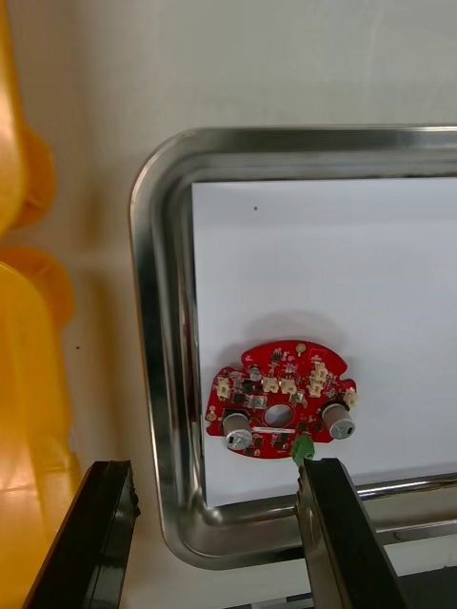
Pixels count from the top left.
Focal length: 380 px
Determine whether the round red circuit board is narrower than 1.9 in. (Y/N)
N.

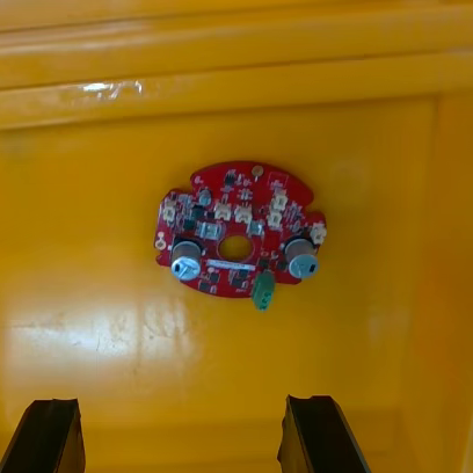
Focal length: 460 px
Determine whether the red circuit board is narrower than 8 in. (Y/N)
Y.

